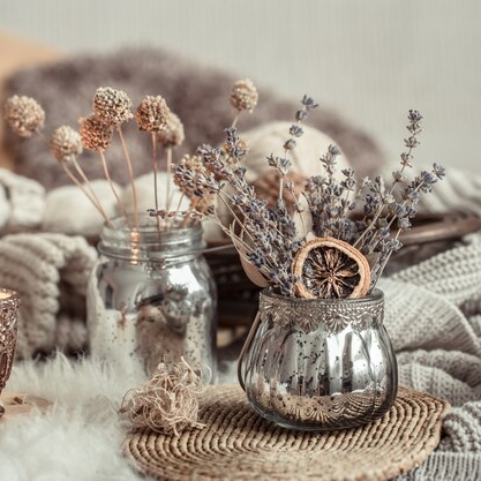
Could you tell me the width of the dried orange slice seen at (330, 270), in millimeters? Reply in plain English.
The estimated width of the dried orange slice seen at (330, 270) is 53 millimeters.
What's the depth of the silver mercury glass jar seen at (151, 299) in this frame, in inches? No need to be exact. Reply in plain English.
In this image, the depth of the silver mercury glass jar seen at (151, 299) is roughly 45 inches.
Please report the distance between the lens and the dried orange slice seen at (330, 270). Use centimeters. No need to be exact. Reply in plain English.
From the lens, the dried orange slice seen at (330, 270) is about 100 centimeters away.
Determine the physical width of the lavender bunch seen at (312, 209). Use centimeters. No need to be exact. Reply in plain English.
For the lavender bunch seen at (312, 209), the width is 16 centimeters.
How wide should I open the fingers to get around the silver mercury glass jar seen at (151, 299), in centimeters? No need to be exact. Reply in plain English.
The span of the silver mercury glass jar seen at (151, 299) from edge to edge is 10 centimeters.
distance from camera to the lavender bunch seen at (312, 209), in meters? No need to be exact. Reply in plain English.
The depth of the lavender bunch seen at (312, 209) is 1.03 meters.
